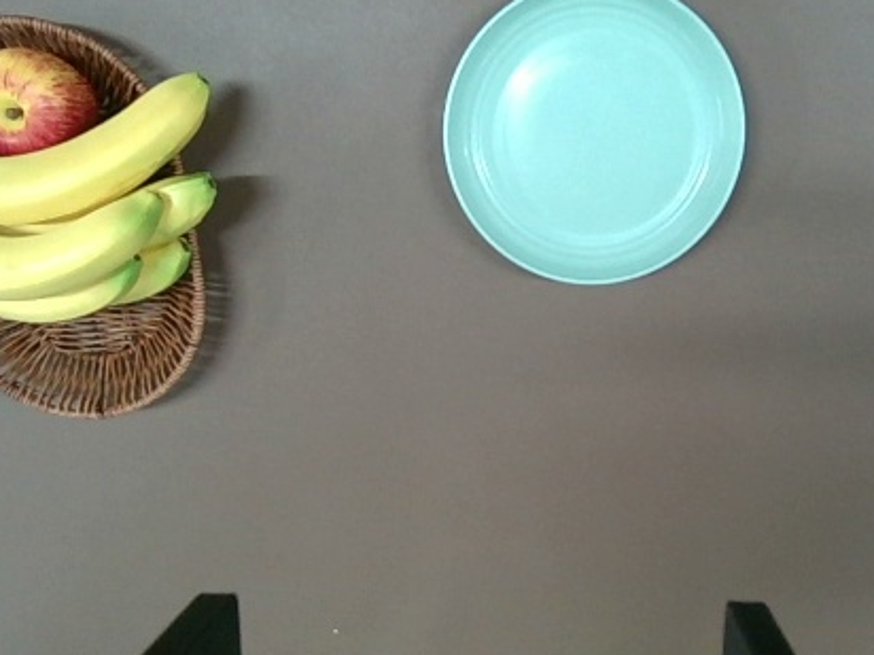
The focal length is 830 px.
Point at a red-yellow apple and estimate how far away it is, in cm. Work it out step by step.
Location: (26, 100)
Endpoints: (9, 47), (42, 147)
Span in pixels = √((42 − 9)² + (147 − 47)²) = 105 px
True span ≈ 6.3 cm
Depth = focal length × true span ÷ span in pixels = 830 × 6.3 ÷ 105 = 49.8 cm
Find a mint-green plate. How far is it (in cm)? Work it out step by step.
Location: (597, 111)
Endpoints: (444, 130), (743, 130)
Span in pixels = 743 − 444 = 299 px
True span ≈ 19.7 cm
Depth = focal length × true span ÷ span in pixels = 830 × 19.7 ÷ 299 = 54.7 cm
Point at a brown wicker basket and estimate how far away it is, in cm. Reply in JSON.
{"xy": [111, 361], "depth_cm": 61.9}
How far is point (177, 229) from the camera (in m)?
0.54
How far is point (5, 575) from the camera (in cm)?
69.1
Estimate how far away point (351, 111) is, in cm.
56.8
